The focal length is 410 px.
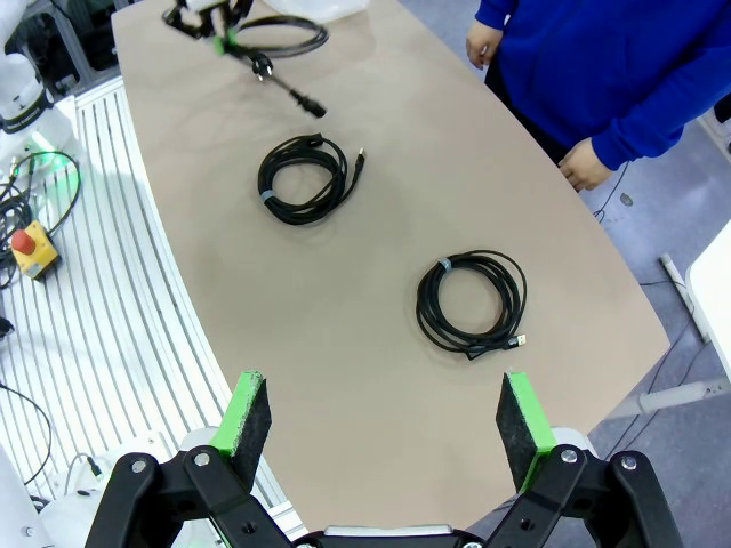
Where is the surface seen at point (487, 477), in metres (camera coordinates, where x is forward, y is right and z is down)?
(0.446, 0.145, 0.234)

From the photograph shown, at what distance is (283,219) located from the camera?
1.727 feet

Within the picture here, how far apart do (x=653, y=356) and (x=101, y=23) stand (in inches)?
109.98

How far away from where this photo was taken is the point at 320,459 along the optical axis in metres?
0.44

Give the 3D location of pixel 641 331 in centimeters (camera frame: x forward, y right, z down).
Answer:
(54.0, 42.6, 7.5)

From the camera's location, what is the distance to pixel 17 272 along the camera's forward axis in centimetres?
60.3

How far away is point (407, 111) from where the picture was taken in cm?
63.4

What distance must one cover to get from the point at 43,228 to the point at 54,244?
0.06m

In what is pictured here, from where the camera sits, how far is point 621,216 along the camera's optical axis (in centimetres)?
174.6

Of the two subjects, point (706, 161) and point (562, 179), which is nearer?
point (562, 179)

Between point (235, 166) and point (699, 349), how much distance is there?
6.937 ft

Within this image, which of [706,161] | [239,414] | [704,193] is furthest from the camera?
[706,161]

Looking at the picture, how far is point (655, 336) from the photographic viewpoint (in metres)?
0.54

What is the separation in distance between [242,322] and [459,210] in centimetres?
33.3

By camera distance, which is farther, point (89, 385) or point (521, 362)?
point (89, 385)

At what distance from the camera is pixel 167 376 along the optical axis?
58.4cm

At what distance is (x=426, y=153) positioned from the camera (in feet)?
1.99

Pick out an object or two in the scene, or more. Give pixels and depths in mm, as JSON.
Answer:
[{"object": "white slatted floor panel", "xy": [113, 321], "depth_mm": 603}]
